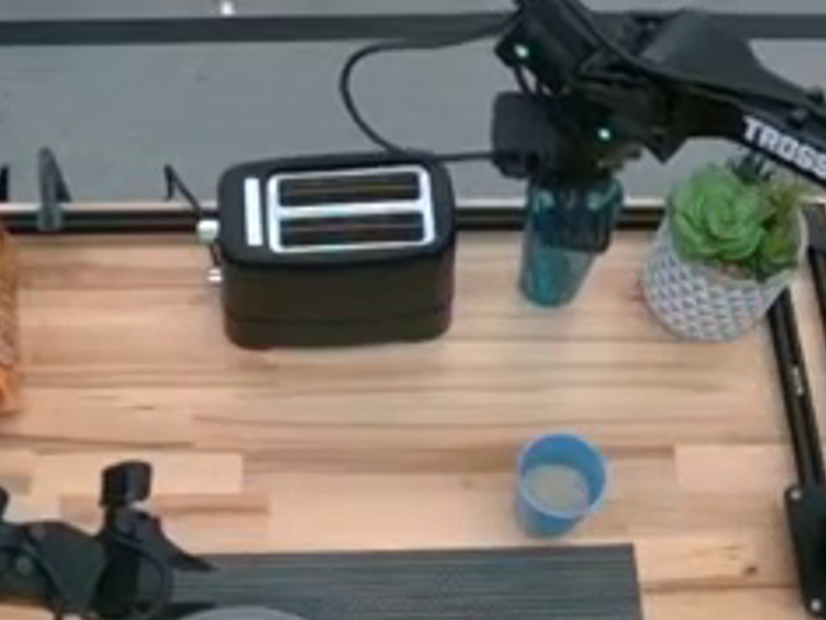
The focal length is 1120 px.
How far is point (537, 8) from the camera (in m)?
0.80
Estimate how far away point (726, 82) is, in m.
0.73
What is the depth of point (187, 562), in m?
0.91
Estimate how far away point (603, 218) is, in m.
0.92
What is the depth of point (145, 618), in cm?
86.1
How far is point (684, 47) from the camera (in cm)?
73.9
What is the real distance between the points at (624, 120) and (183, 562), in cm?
48.1
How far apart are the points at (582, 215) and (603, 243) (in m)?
0.03
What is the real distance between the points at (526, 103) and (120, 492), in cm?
44.5
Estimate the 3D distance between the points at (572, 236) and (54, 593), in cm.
49.0
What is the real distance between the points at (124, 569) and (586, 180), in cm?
48.2
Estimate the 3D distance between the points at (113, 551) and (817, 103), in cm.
57.1
